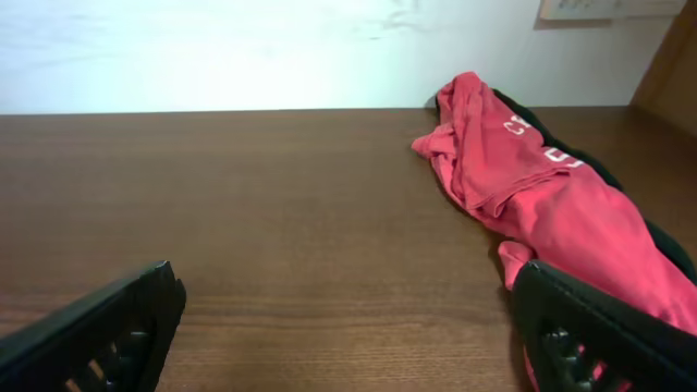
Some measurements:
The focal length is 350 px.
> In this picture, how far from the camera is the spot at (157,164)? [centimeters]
Roughly 45.9 centimeters.
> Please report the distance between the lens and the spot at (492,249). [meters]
Roughly 0.340 meters.
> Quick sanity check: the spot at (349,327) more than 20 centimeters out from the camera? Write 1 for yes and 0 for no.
1
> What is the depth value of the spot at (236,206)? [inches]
Roughly 15.4 inches.
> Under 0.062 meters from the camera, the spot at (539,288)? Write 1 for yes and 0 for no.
0
